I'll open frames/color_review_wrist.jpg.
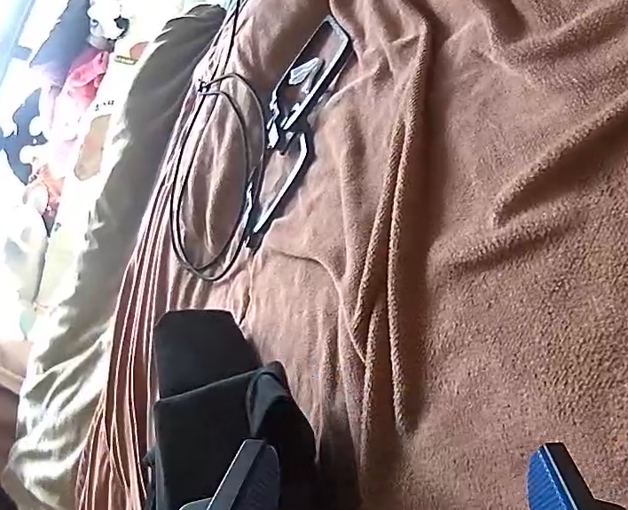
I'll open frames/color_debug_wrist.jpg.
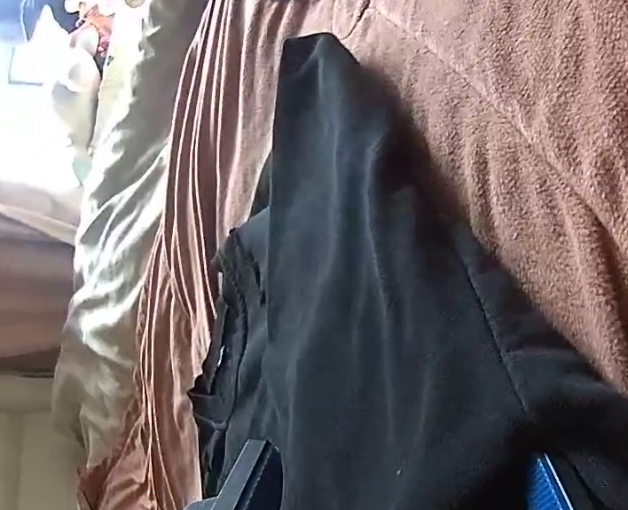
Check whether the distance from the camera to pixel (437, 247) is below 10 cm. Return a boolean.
false

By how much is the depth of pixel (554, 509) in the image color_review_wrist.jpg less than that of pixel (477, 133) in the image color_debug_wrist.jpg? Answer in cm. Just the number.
11.5

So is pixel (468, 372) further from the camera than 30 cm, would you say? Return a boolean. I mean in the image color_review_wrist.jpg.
false

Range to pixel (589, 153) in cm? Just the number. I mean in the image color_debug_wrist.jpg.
14.8

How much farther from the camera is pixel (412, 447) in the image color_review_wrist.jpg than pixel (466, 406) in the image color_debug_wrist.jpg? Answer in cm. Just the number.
10.3

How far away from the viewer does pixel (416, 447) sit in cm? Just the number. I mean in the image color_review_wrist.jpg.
23.5

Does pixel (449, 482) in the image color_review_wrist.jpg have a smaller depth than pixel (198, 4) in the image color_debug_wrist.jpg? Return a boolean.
true

